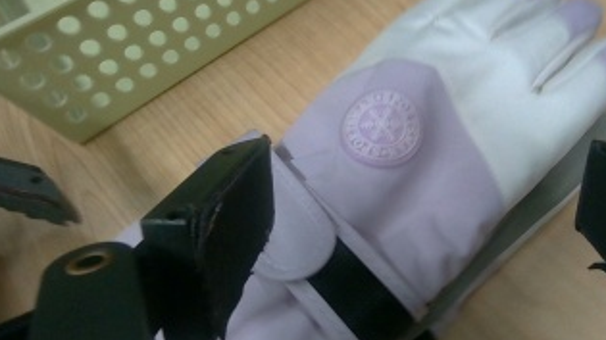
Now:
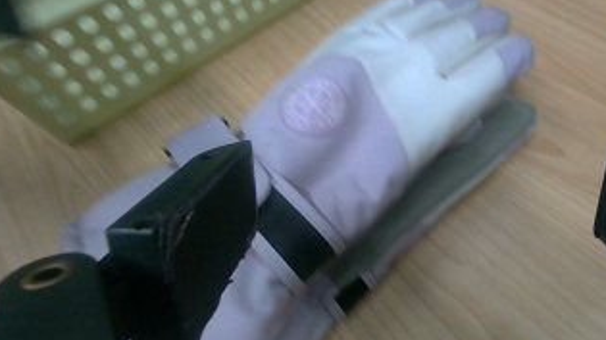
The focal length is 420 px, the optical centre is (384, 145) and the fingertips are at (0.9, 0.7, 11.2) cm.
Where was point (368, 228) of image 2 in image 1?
[450, 283]
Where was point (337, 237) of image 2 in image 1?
[418, 301]
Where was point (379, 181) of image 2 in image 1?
[469, 228]
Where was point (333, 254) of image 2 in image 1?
[412, 322]
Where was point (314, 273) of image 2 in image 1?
out of view
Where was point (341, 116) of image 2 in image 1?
[415, 141]
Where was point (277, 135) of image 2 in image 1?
[338, 165]
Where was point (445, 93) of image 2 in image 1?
[540, 111]
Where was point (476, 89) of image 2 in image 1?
[577, 106]
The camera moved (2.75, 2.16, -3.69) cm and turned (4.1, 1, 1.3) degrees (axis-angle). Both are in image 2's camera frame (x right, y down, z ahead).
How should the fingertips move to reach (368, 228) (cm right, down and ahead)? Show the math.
Same point in image 1: (450, 283)
Lens distortion: small
Corrected for the turn = (450, 283) rotated by (-4.1, -1, -1.3) degrees = (448, 315)
Disparity in y = 315 - 228 = 87 px
Pixels from centre = 315 - 145 = 170 px
Depth = (focal length × move down - pixels from centre × move ahead) / disparity = (420 × 2.16 - 170 × (-3.69)) / 87 = (907.2 - (-627.3)) / 87 = 1534.5 / 87 = 17.6 cm
Right of the camera = (x - centre x) × depth / focal length = (368 - 384) × 17.6 / 420 = -0.7 cm
Down from the camera = (y - centre y) × depth / focal length = (228 - 145) × 17.6 / 420 = 3.5 cm
Offset = (right, down, depth) - fingertips = (-0.7, 3.5, 17.6) - (0.9, 0.7, 11.2) = (-1.6, 2.8, 6.4) cm
Would closing now pinch that exact spot? no
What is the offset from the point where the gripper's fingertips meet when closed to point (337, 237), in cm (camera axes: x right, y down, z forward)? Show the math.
Same point in image 1: (418, 301)
Lens distortion: small
Corrected for the turn = (418, 301) rotated by (-4.1, -1, -1.3) degrees = (416, 335)
Disparity in y = 335 - 237 = 98 px
Pixels from centre = 335 - 145 = 190 px
Depth = (focal length × move down - pixels from centre × move ahead) / disparity = (420 × 2.16 - 190 × (-3.69)) / 98 = (907.2 - (-701.1)) / 98 = 1608.3 / 98 = 16.4 cm
Right of the camera = (x - centre x) × depth / focal length = (337 - 384) × 16.4 / 420 = -1.8 cm
Down from the camera = (y - centre y) × depth / focal length = (237 - 145) × 16.4 / 420 = 3.6 cm
Offset = (right, down, depth) - fingertips = (-1.8, 3.6, 16.4) - (0.9, 0.7, 11.2) = (-2.7, 2.9, 5.2) cm
Would closing now pinch that exact spot? no
